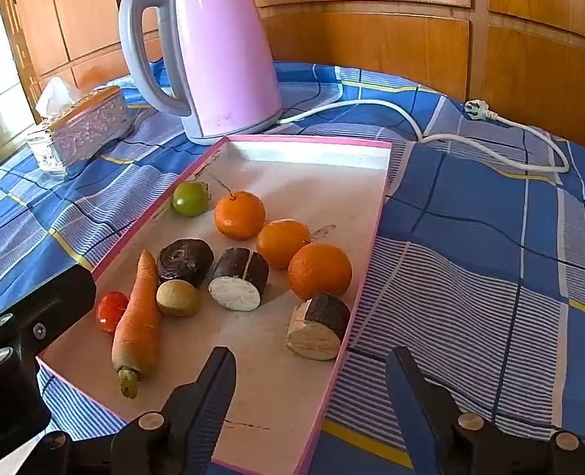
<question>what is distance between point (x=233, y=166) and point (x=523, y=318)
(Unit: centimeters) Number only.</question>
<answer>31</answer>
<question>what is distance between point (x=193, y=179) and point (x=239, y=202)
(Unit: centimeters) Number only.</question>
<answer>10</answer>
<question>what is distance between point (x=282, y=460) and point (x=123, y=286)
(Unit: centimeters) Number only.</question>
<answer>18</answer>
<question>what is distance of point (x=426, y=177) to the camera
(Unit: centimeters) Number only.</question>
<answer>32</answer>
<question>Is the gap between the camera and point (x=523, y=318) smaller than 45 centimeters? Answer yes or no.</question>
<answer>yes</answer>
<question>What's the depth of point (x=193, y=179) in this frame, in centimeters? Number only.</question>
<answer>33</answer>
